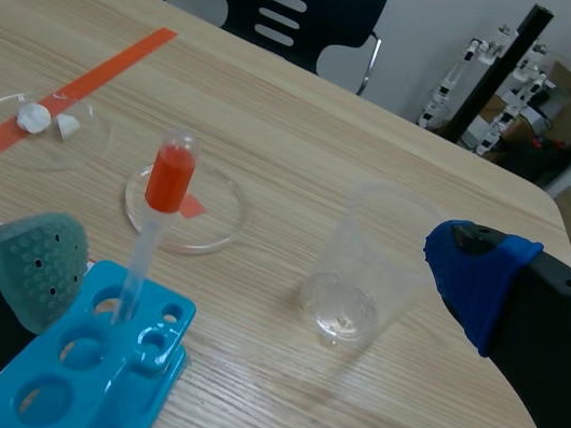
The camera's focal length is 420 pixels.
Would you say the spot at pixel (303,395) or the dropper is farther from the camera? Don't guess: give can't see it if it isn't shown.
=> the spot at pixel (303,395)
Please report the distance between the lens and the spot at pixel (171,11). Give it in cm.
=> 52.5 cm
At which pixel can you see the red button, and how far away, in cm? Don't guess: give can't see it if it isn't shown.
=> can't see it
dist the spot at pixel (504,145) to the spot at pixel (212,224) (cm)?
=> 190.8 cm
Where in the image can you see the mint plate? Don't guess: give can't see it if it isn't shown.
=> can't see it
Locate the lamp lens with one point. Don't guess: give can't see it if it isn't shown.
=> can't see it
